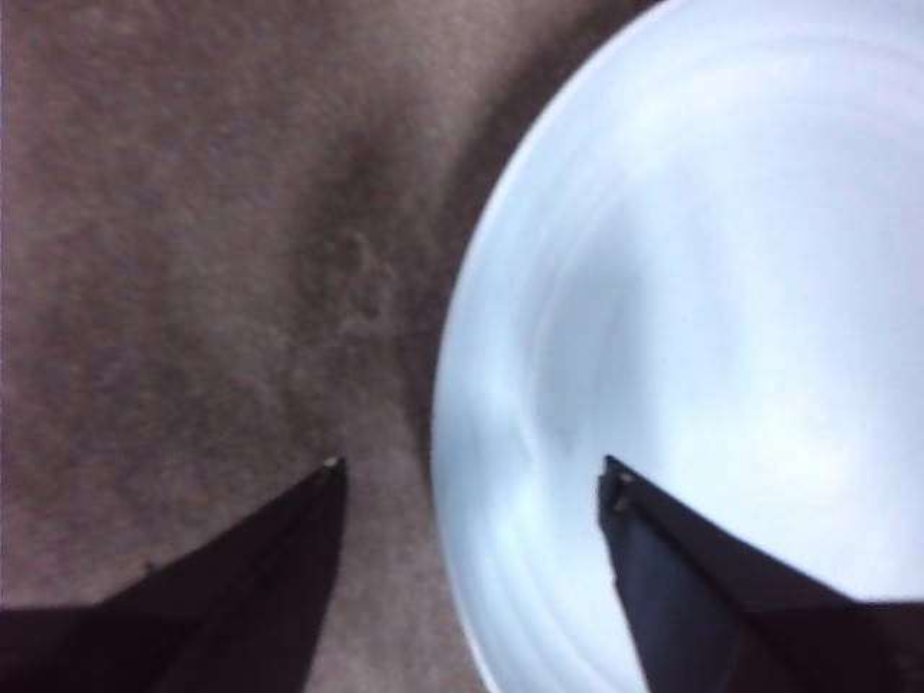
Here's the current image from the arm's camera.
To line the gripper up with the plate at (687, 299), it should move 5.0 cm to the right and 2.9 cm up.
The cloth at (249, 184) sits 7.6 cm from the gripper's fingertips.
Only counting the approach direction, the plate is forward of the fingertip plane by 3.1 cm.
